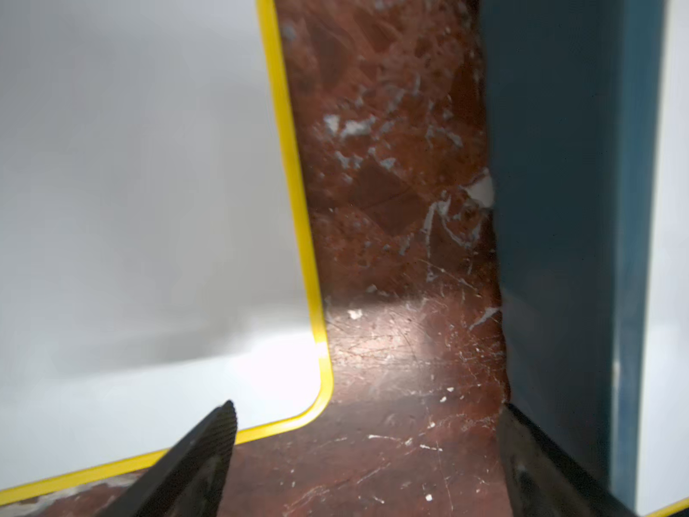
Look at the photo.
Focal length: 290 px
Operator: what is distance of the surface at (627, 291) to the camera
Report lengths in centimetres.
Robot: 5.5 centimetres
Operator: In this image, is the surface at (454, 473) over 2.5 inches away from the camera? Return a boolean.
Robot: true
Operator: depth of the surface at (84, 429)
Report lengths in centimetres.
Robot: 12.3 centimetres
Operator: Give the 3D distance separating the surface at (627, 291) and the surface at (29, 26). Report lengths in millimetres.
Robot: 170 millimetres
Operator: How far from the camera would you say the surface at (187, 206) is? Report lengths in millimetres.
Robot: 108 millimetres
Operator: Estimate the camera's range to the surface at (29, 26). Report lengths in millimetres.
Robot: 91 millimetres
